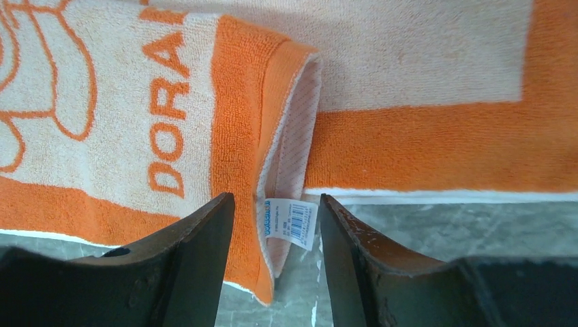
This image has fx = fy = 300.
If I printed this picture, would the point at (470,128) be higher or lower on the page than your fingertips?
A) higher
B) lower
A
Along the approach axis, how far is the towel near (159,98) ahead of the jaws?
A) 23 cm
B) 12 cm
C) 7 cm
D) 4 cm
C
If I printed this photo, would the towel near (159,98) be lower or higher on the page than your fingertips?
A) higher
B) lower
A
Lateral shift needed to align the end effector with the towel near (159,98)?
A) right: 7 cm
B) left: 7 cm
B
